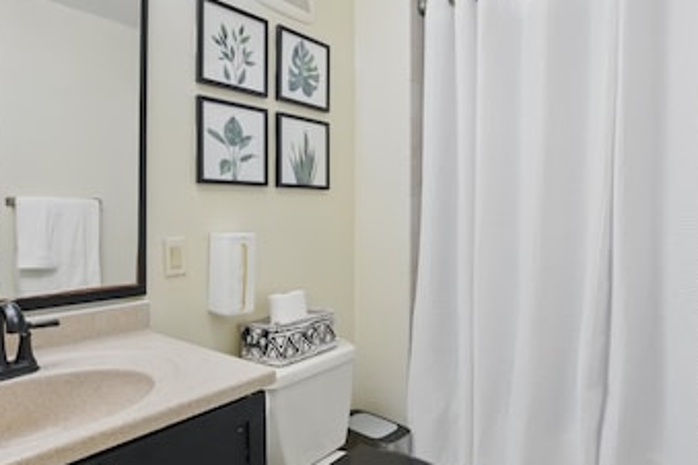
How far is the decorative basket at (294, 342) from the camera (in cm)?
142.9
